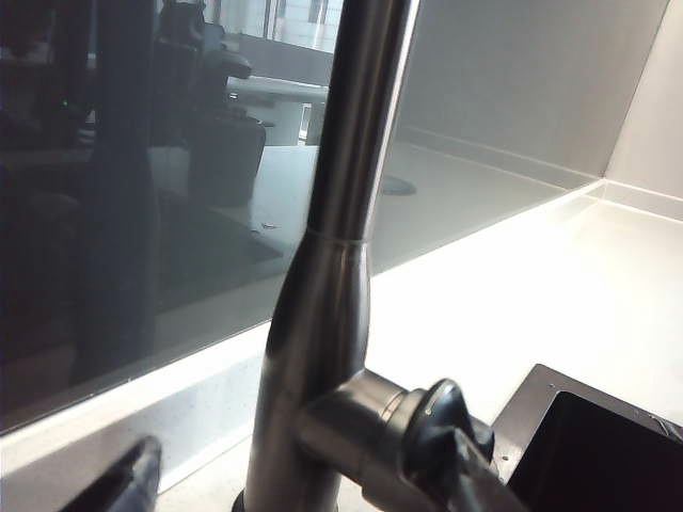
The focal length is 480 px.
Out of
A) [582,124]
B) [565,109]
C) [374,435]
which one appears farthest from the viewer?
[582,124]

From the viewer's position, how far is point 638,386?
1.293 ft

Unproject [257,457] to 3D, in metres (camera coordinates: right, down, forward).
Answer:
(-0.039, 0.084, 0.204)

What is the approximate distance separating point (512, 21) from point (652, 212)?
0.968 meters

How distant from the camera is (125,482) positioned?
0.082 meters

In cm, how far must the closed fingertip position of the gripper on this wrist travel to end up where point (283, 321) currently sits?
9.0

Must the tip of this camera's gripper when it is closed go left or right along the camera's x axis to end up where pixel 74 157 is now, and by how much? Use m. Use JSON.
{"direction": "left", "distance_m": 0.086}

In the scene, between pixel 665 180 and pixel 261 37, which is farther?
pixel 665 180

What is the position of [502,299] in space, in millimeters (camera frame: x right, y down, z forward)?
(161, 44, 514)

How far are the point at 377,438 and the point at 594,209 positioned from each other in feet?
3.644

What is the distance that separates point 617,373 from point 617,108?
84.4cm

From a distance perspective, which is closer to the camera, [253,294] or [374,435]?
[374,435]

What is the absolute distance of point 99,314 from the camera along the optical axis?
0.196 meters

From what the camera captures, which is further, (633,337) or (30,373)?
(633,337)

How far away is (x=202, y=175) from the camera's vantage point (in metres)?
0.214

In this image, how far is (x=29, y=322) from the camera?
175mm

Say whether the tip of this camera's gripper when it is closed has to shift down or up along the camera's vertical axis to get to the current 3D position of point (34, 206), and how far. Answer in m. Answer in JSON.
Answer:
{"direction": "up", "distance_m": 0.055}

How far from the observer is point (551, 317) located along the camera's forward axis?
0.490m

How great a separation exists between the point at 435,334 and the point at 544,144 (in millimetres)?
408

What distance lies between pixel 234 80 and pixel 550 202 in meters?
0.714

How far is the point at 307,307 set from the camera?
176mm

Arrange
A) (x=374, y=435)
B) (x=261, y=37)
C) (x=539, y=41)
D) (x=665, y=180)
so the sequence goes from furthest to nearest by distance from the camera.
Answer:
1. (x=665, y=180)
2. (x=539, y=41)
3. (x=261, y=37)
4. (x=374, y=435)

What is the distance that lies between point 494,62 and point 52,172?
395 millimetres

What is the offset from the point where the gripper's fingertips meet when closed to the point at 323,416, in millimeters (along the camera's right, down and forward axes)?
(-1, 21, 83)

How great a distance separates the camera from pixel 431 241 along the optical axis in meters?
0.469

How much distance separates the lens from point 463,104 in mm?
423

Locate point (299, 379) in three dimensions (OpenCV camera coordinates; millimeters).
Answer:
(-19, 46, 181)
